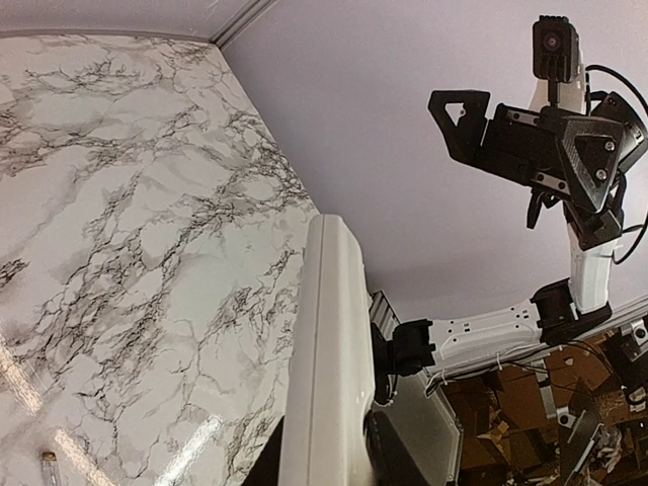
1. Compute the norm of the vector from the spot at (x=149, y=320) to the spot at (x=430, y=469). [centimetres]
72.0
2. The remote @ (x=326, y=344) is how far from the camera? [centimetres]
8.2
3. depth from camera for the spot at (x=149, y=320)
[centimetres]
33.7
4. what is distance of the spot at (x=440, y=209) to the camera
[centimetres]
69.0
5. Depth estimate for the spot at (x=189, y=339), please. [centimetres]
37.1
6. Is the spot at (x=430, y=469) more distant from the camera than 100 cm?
No
